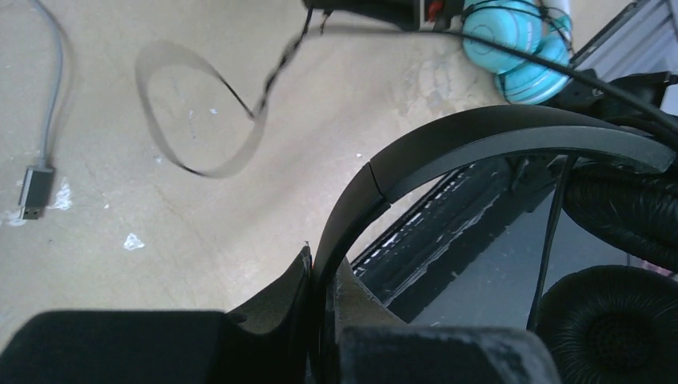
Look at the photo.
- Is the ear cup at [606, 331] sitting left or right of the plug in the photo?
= right
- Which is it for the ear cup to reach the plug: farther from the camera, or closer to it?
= farther
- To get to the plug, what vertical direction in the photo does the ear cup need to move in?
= up
